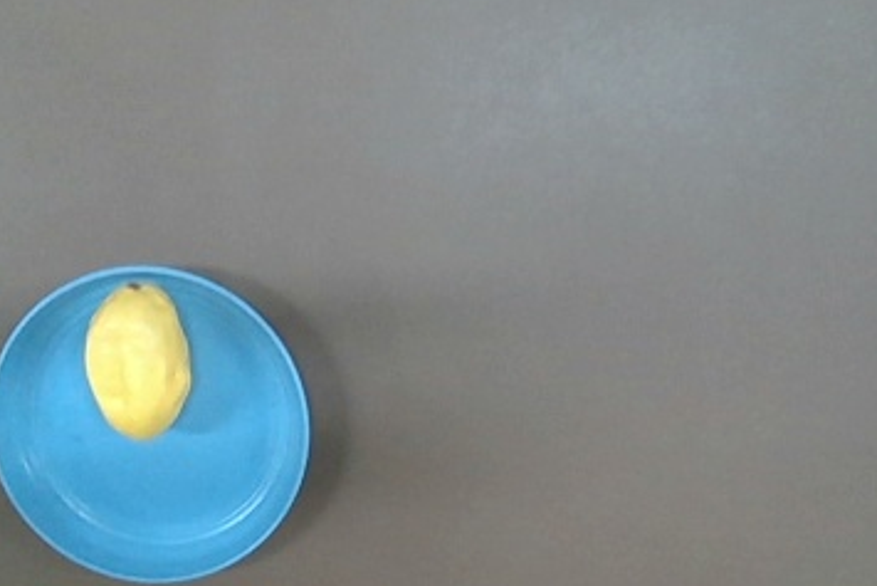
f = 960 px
> Which object, the light-blue plate located at (179, 503) or the yellow potato, has the smaller real-world dimensions?
the yellow potato
> Should the yellow potato be slid right or left to be centred horizontally, assuming the camera doesn't move?
right
> Take the light-blue plate located at (179, 503) as the reference point: in the frame, is the yellow potato up or down from it?
up
